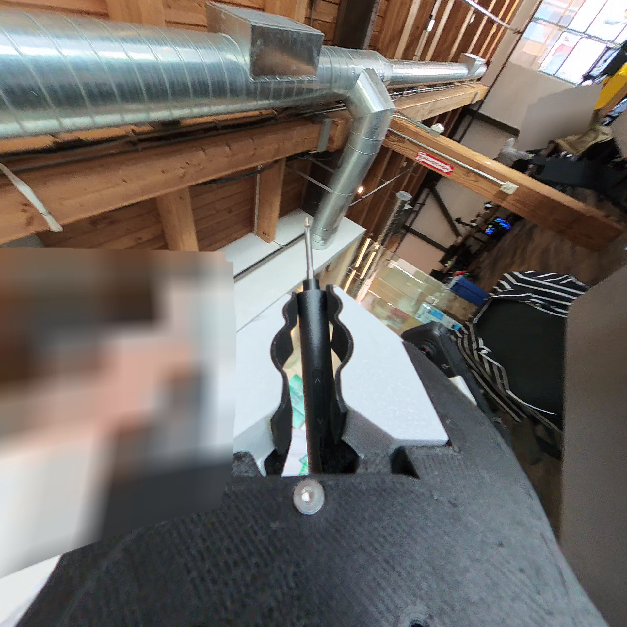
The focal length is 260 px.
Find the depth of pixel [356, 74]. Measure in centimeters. 230
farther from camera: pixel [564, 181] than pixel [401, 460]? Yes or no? yes
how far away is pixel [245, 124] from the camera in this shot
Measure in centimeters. 203
